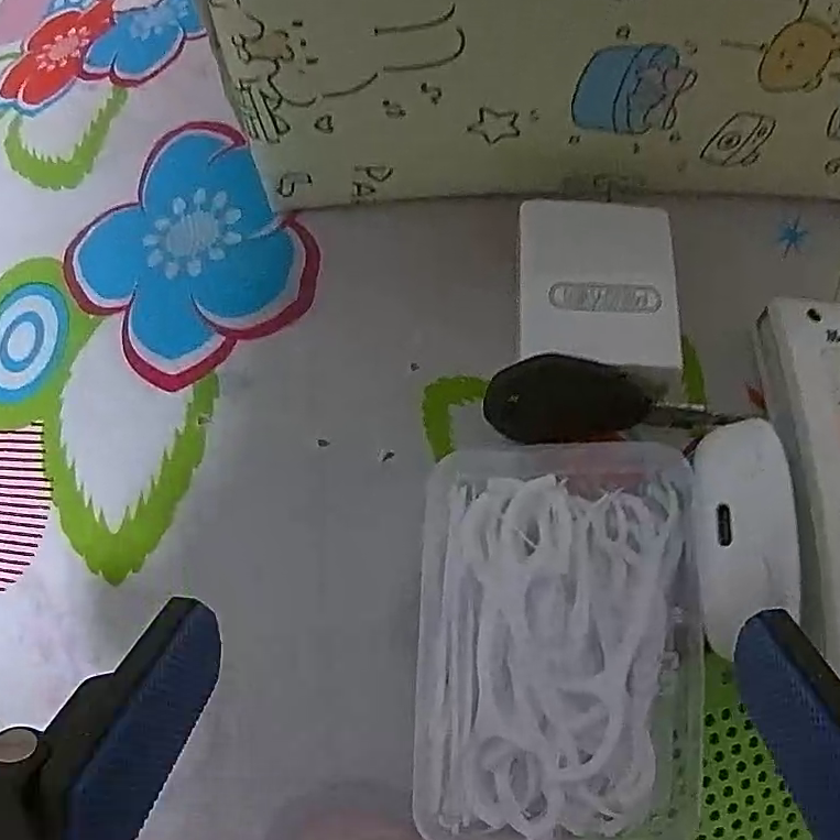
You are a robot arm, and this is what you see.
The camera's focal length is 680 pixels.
How wide does the white adapter box at x=597, y=266 measure? Answer in a sentence.
=> It measures about 3.9 cm.
what depth is the white adapter box at x=597, y=266 at
Answer in a sentence.
=> That's 15.9 cm.
